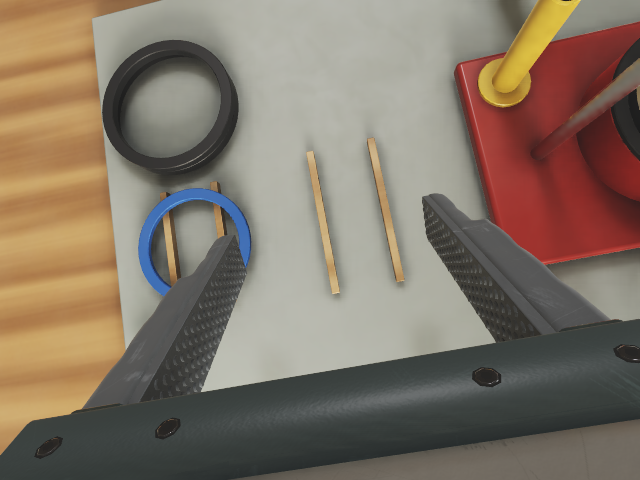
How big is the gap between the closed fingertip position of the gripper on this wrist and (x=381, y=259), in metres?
0.109

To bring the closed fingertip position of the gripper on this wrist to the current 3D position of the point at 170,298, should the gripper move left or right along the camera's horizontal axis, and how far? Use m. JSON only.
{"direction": "left", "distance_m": 0.063}

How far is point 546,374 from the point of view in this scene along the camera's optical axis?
6.6 cm

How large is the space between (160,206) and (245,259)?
8.5 cm

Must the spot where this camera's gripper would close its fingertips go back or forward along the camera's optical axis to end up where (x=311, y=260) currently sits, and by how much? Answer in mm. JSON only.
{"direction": "forward", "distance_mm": 105}

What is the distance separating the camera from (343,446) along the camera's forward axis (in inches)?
2.41

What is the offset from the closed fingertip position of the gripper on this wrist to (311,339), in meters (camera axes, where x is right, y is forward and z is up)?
(-0.012, 0.097, -0.080)

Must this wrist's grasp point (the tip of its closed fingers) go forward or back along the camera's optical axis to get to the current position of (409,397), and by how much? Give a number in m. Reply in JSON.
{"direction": "back", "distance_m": 0.141}

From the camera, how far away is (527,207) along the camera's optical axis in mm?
283

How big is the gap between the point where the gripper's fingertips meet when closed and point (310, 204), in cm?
11.5

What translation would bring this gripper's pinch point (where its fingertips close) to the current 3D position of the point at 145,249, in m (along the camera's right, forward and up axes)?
(-0.147, 0.108, -0.010)

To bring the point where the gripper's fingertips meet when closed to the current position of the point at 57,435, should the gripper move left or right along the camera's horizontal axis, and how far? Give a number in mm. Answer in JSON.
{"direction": "left", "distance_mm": 58}

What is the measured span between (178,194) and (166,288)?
76 mm

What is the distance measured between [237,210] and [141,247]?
84mm

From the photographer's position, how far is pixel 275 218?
1.054ft

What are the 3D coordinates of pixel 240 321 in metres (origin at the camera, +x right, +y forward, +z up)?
(-0.064, 0.313, -0.065)

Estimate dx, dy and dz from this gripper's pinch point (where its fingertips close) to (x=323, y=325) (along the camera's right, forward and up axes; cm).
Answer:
(-0.3, 9.7, -6.9)

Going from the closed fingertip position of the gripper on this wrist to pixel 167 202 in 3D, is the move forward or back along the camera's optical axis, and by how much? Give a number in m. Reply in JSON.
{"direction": "forward", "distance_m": 0.112}

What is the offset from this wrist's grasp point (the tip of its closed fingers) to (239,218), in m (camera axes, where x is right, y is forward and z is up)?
(-0.070, 0.103, 0.015)

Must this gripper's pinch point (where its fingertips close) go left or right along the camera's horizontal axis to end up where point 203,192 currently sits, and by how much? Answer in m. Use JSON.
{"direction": "left", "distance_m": 0.100}
